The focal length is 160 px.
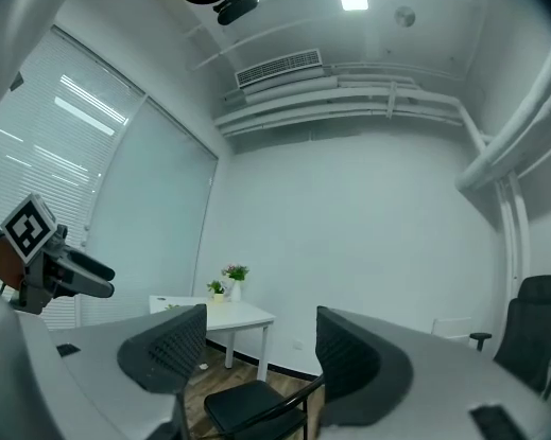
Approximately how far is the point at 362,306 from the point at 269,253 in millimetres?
1030

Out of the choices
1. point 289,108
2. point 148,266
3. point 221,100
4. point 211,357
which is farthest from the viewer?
point 221,100

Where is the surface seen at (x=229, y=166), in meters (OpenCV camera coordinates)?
(-0.616, -0.733, 2.088)

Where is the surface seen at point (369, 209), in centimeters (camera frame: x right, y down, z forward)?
(89.8, -10.6, 142.7)

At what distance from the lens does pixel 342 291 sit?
1.336m

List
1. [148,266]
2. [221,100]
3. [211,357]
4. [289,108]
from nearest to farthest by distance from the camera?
[148,266]
[211,357]
[289,108]
[221,100]

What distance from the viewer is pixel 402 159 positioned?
1.413m

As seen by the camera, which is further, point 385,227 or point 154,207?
point 385,227

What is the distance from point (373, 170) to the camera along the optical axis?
1.497 m

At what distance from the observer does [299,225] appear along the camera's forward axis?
1.615m

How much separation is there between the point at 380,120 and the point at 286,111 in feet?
3.709

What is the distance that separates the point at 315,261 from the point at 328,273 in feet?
0.526

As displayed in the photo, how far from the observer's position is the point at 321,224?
1.550 metres

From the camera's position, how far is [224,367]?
3.720 feet

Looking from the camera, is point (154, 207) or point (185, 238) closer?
point (154, 207)

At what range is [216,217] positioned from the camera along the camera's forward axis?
1.884 metres

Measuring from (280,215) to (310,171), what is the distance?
589 millimetres

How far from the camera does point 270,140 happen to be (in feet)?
6.565

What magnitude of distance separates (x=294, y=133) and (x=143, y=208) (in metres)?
1.859

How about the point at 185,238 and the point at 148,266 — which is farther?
the point at 185,238

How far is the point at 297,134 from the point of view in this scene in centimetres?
189.0

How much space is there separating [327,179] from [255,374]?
2053mm

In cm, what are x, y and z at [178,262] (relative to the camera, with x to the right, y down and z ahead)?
(-96.4, 42.3, 140.7)
